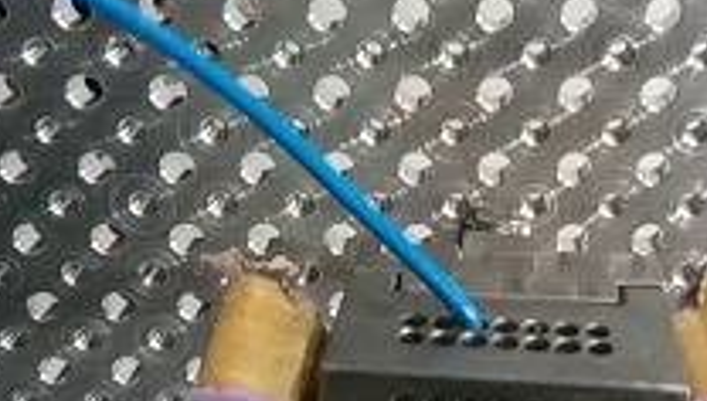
1. Is point x=232, y=130 less than 0.1 metres out from the lens?
Nope
2. Is point x=158, y=8 less than 0.5 metres out from the lens?
Yep
3. Is point x=501, y=164 less than 0.5 metres out from the lens?
Yep
4. Is point x=423, y=22 less than 0.1 metres out from the lens?
Nope
5. Is point x=620, y=73 less than 0.1 metres out from the lens?
Nope
6. Is point x=86, y=188 less than 0.2 metres out from the lens?
Nope
7. What's the length of the vector from point x=620, y=73 to point x=86, y=188 (meters)?
0.138
8. At what distance from the camera does point x=66, y=73 appear (meters)?
0.260
